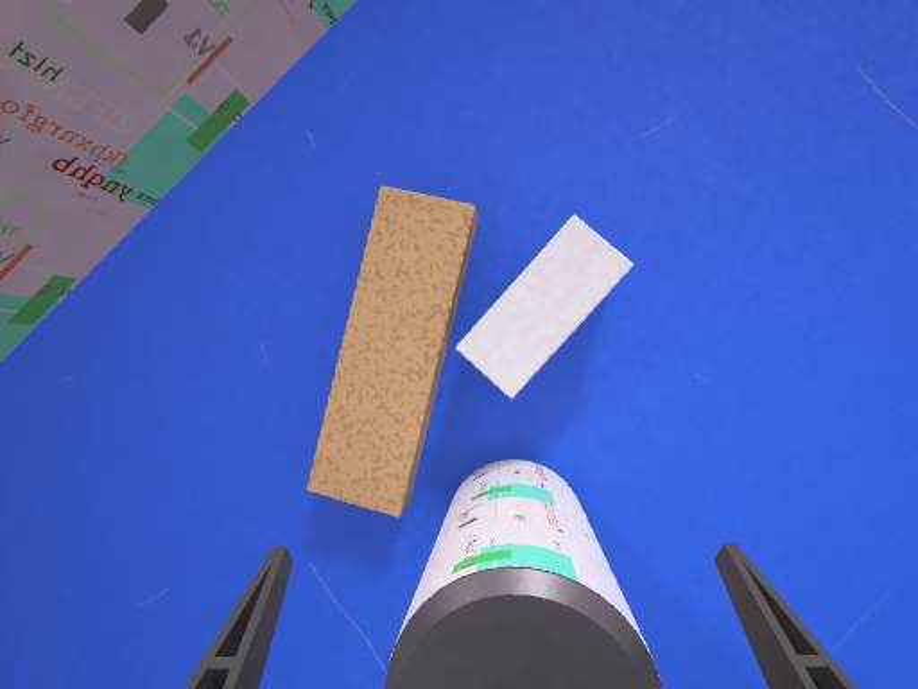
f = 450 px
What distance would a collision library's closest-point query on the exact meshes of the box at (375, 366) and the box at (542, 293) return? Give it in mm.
9mm.
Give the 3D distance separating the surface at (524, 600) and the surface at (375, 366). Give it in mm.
130mm.
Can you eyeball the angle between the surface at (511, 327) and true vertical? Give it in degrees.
90 degrees.
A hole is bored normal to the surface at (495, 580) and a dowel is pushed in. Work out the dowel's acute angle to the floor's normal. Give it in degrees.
46 degrees.
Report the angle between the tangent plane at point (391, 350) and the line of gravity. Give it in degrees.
90 degrees.
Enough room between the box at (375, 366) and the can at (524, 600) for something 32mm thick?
Nope.
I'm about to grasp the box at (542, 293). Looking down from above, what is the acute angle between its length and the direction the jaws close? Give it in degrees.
48 degrees.
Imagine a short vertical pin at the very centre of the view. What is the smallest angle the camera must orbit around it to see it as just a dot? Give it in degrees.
7 degrees.
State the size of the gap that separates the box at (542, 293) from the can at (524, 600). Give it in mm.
32mm.
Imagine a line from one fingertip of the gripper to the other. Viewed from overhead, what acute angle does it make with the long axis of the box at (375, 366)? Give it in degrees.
76 degrees.
